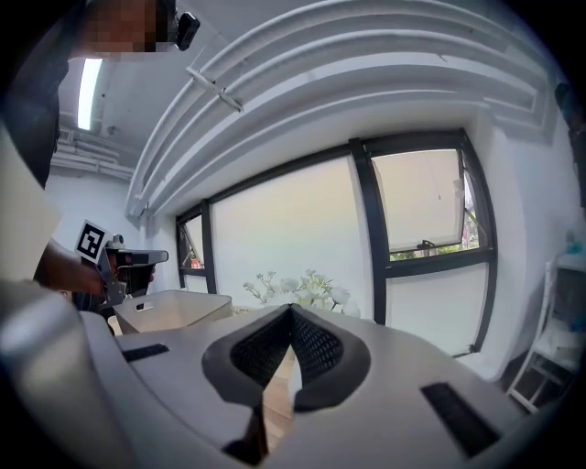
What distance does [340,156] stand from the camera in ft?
2.971

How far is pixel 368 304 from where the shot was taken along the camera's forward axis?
0.830 metres

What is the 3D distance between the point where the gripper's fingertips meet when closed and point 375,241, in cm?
81.6

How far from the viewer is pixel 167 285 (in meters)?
1.565

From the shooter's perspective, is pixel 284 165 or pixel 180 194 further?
pixel 180 194

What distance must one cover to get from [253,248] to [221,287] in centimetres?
69.2

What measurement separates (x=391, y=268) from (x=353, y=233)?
330mm

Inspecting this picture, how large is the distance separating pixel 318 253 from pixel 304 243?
0.424ft

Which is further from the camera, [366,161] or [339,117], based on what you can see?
[366,161]

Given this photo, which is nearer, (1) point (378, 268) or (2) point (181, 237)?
(1) point (378, 268)

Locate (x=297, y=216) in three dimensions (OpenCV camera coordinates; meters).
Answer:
(0.031, -0.172, 1.067)

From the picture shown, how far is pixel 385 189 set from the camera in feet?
2.661

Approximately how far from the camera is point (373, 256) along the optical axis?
0.758m

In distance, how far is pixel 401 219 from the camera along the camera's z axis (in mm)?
784

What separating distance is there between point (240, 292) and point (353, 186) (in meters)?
1.406

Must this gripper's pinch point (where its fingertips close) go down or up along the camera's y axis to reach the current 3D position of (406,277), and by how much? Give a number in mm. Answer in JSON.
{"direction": "down", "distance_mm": 189}

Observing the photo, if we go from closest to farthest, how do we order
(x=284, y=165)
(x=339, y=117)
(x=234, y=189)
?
(x=339, y=117), (x=284, y=165), (x=234, y=189)

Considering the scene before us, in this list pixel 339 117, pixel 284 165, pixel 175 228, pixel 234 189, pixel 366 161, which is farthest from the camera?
pixel 175 228

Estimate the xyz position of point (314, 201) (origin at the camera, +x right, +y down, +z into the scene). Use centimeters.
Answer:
(16.0, -28.2, 100.9)

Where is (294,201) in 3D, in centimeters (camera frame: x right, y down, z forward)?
(1.0, -29.9, 107.5)

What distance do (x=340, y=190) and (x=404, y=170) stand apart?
501mm

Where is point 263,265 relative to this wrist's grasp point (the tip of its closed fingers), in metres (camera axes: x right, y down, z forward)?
(-0.258, 0.182, 1.091)

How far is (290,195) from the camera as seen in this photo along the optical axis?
1090mm

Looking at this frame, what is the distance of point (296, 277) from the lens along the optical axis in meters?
1.068

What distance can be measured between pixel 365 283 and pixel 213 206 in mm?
1727

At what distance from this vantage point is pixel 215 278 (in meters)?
1.461

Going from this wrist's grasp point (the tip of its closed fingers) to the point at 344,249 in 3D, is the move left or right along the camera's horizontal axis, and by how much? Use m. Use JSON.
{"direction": "right", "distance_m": 0.363}
